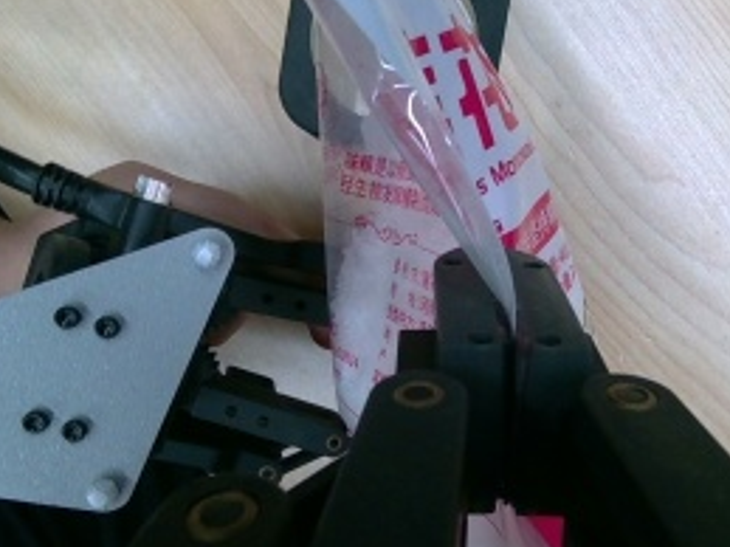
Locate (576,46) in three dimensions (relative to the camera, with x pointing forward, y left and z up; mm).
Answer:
(275, -98, 105)

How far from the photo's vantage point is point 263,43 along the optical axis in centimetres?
29.6

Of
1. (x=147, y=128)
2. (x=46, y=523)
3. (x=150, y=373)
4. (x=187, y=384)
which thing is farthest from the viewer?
(x=46, y=523)

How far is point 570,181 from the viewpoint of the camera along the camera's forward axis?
0.915ft

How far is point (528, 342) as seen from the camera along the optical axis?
3.12 inches

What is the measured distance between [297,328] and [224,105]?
4.39 inches

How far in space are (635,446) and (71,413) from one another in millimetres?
107

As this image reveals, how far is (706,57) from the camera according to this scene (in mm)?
266

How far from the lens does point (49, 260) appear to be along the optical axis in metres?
0.15

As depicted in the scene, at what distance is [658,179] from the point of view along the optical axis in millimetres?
273

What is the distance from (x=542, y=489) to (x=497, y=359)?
0.77 inches

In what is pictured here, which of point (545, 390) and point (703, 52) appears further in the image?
point (703, 52)

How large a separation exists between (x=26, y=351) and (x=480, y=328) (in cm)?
8.8

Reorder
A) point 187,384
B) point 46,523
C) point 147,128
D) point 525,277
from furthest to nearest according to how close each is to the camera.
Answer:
1. point 46,523
2. point 147,128
3. point 187,384
4. point 525,277

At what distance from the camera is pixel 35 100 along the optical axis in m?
0.31

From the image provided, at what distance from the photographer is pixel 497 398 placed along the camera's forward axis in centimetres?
8.2

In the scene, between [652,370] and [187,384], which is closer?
[187,384]

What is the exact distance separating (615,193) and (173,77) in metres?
0.22

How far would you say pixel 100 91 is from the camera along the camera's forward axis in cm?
30.9

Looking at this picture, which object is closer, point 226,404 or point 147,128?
point 226,404

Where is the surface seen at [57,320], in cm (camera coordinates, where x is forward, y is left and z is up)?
(12.3, 5.7, -0.9)

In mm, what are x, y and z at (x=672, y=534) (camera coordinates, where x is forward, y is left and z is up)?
(50, -27, -23)

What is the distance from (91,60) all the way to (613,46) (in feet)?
0.81
